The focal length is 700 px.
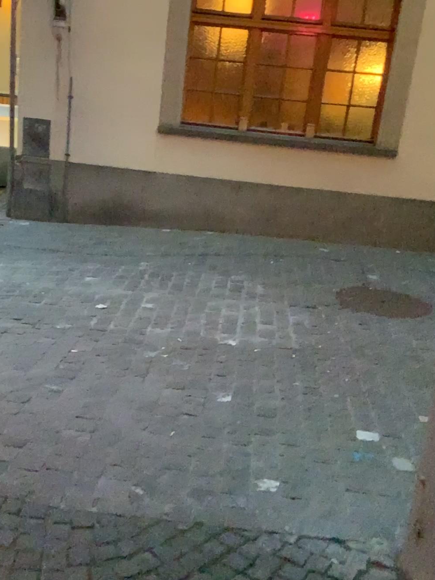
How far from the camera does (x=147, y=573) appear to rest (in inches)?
81.1

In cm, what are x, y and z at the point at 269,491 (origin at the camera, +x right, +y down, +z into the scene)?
(19, 74, 257)

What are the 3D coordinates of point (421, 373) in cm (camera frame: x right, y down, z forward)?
(113, 46, 396)

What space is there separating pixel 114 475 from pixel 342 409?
4.08ft

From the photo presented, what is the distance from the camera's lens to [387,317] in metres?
4.97

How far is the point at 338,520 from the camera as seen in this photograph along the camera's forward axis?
2.42m

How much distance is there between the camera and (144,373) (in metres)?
3.61

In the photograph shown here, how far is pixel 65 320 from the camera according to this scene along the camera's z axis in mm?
4329

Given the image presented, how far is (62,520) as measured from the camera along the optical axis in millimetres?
2261

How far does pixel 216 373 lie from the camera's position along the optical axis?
369cm

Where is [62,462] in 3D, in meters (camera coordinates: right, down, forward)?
(-0.59, 0.65, 2.63)

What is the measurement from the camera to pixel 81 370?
11.7 ft

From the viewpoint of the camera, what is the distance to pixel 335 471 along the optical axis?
9.03ft

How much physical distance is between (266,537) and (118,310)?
8.43ft
